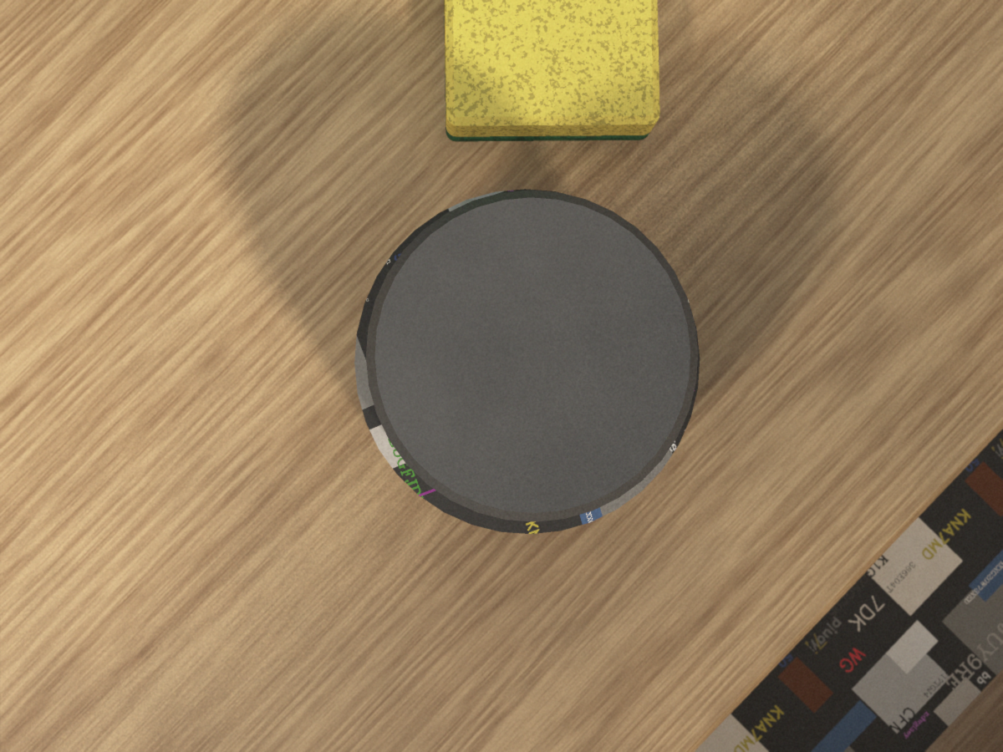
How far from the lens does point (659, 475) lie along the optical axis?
486mm

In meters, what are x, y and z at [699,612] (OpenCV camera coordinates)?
(0.054, 0.065, 0.484)

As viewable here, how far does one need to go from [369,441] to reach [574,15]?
12.7 centimetres

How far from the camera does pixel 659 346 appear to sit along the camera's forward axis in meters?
0.392

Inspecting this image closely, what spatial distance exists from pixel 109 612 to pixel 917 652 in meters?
0.931

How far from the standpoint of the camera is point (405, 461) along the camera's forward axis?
15.36 inches

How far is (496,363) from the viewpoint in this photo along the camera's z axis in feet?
1.281

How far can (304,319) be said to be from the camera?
1.589 feet

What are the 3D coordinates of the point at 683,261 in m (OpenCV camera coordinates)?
(0.050, -0.032, 0.490)

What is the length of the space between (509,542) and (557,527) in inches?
3.01

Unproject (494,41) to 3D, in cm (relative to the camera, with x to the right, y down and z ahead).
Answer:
(-0.2, -8.8, 46.6)

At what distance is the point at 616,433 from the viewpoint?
391mm

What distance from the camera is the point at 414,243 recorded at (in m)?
0.393

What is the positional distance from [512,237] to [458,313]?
0.068 ft

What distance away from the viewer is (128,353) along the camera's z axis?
48.2 centimetres

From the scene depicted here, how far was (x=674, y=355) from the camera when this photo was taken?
392mm

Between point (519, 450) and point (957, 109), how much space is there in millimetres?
187

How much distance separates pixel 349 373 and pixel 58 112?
107 millimetres

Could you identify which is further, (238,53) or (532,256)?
(238,53)

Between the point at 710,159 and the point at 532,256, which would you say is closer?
the point at 532,256
